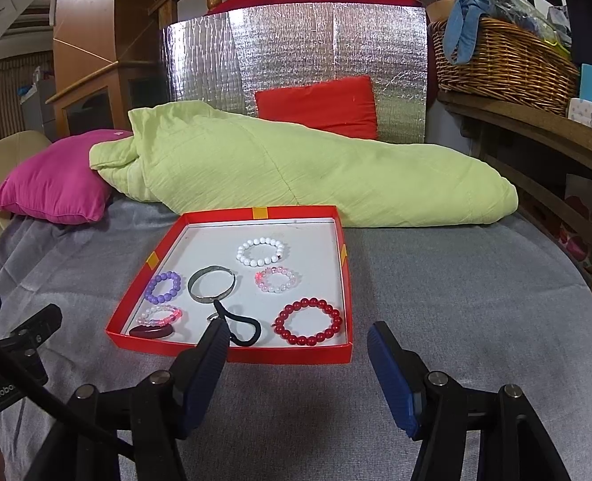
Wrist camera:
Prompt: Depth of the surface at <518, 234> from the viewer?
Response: around 37.7 cm

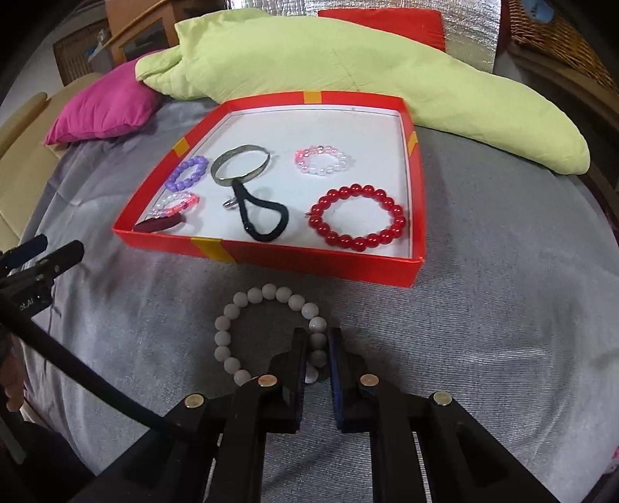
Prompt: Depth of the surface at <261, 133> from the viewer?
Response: around 24.6 cm

